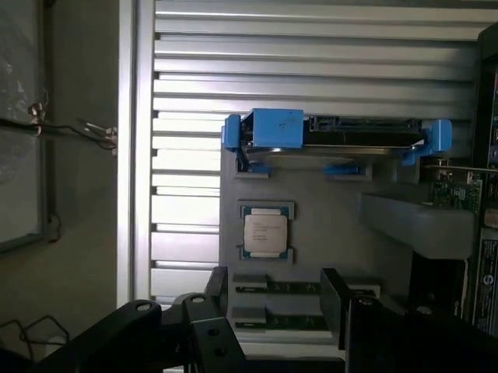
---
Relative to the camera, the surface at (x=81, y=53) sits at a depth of 111.4 cm.
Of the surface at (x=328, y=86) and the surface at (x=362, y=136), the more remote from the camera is the surface at (x=328, y=86).
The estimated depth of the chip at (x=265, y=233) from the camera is 30.3 cm.
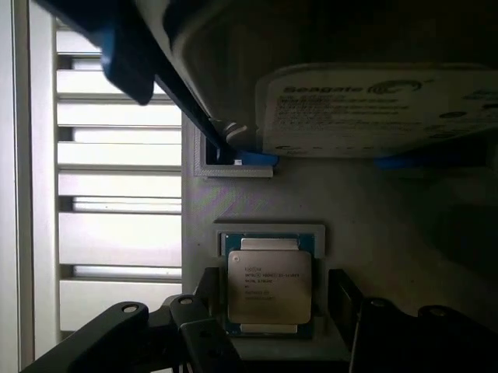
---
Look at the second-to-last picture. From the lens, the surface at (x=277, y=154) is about 18.6 cm away.
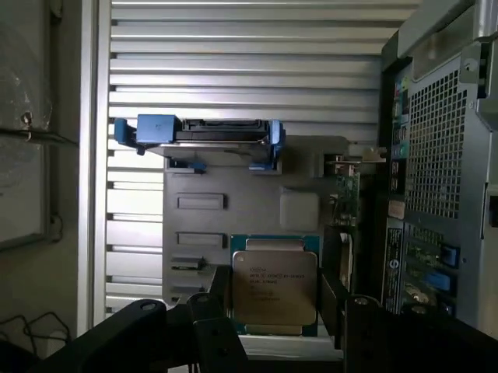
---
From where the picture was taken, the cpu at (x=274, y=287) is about 13.7 cm away.
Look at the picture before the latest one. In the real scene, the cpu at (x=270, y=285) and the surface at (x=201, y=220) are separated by 5.0 cm, point to point.
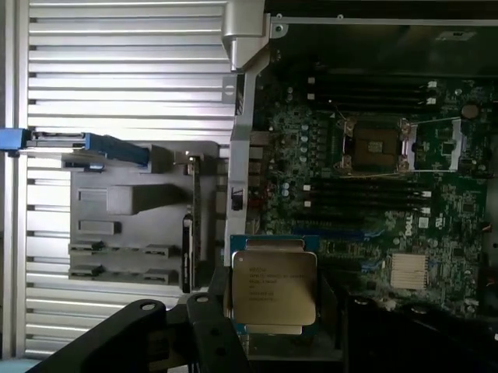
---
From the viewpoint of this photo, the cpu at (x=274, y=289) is 13.7 cm away.
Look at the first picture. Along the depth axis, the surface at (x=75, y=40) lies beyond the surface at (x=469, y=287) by 87.2 cm.
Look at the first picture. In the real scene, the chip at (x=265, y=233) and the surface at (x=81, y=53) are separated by 116.3 cm, point to point.
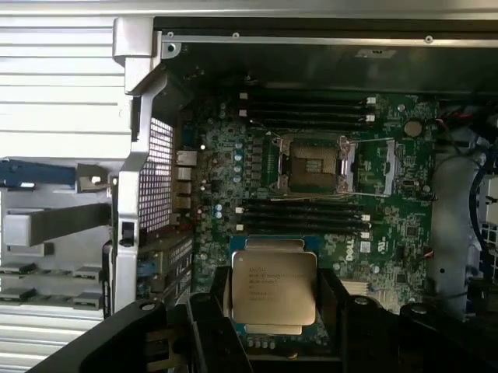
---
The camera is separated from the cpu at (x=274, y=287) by 13.6 cm.
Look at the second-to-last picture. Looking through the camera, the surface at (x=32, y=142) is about 29.3 cm away.
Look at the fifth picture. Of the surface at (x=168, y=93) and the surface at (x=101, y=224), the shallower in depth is the surface at (x=168, y=93).
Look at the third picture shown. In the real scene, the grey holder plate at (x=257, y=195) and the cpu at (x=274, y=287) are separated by 22.8 cm, point to point.
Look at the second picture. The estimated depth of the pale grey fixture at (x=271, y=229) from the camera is 15.7 cm.
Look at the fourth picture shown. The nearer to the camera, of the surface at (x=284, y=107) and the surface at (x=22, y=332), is the surface at (x=284, y=107).
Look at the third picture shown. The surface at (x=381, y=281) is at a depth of 34.6 cm.
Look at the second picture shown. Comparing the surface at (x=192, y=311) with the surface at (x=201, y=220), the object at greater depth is the surface at (x=201, y=220).
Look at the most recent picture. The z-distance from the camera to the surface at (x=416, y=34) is 21.8 cm.
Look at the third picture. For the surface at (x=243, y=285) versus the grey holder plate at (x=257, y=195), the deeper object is the grey holder plate at (x=257, y=195).
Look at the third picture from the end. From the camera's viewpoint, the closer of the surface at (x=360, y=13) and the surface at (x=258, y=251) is the surface at (x=258, y=251).
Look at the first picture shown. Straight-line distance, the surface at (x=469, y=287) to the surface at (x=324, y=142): 18.6 cm.
